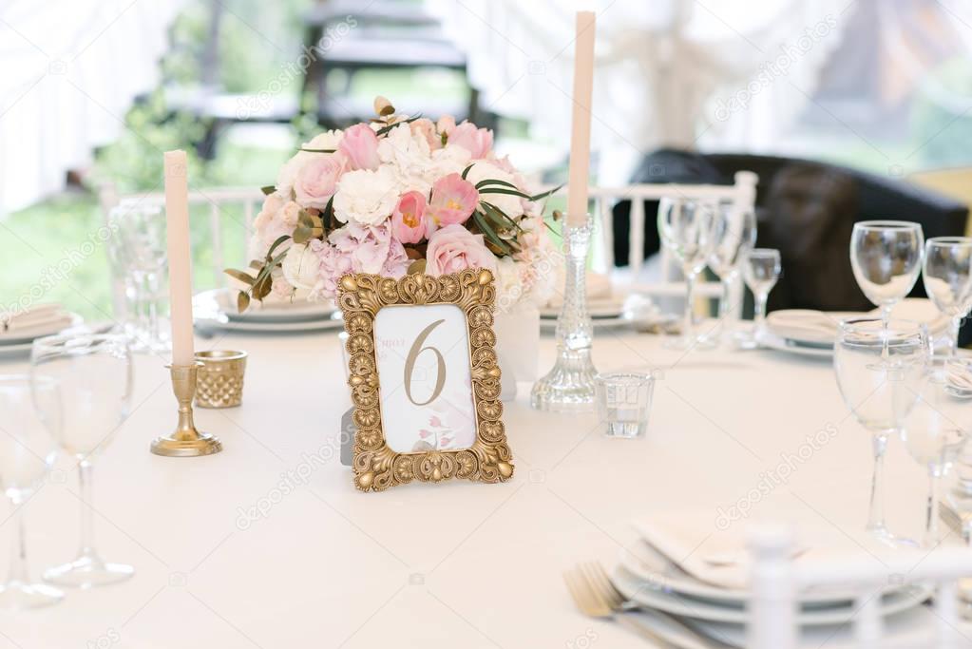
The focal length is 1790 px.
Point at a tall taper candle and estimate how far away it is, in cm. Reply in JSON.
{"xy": [581, 121], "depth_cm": 185.4}
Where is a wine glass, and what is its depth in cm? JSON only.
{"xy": [87, 429], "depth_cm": 142.7}
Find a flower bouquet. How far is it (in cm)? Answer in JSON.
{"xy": [398, 214], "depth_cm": 168.7}
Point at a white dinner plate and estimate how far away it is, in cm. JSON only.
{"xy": [742, 616], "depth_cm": 130.1}
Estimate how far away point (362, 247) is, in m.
1.68
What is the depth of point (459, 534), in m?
1.51
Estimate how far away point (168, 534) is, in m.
1.50
